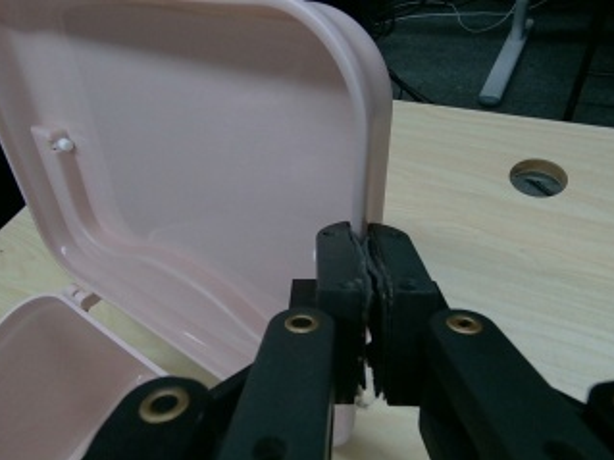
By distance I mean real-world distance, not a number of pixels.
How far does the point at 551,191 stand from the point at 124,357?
38.3 centimetres

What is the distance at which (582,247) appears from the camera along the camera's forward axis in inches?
12.86

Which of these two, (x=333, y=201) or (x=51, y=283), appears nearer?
(x=333, y=201)

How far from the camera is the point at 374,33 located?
5.757ft

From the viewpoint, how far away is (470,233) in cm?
35.8

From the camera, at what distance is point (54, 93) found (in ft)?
0.751

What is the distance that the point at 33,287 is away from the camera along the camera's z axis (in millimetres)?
446

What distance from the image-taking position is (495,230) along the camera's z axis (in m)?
0.355

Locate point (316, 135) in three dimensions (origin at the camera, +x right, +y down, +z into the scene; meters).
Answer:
(0.004, -0.034, 0.150)

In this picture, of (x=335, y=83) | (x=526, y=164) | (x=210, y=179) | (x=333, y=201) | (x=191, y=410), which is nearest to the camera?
(x=191, y=410)

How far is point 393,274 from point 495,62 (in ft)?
5.417

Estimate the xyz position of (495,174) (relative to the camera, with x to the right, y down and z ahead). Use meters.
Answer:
(0.180, -0.053, 0.392)

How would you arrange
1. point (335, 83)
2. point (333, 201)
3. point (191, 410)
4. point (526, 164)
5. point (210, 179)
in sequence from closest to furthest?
1. point (191, 410)
2. point (335, 83)
3. point (333, 201)
4. point (210, 179)
5. point (526, 164)

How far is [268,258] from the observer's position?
19.9cm

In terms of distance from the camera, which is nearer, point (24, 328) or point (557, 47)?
point (24, 328)

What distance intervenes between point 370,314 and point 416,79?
1.582 metres

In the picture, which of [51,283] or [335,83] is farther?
[51,283]

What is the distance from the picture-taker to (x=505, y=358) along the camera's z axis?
0.199ft

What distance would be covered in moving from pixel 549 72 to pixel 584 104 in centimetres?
19.5

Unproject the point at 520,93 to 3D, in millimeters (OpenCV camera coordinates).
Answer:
(701, -448, 1339)

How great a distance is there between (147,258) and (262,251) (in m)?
0.093

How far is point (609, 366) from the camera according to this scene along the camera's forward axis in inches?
10.68
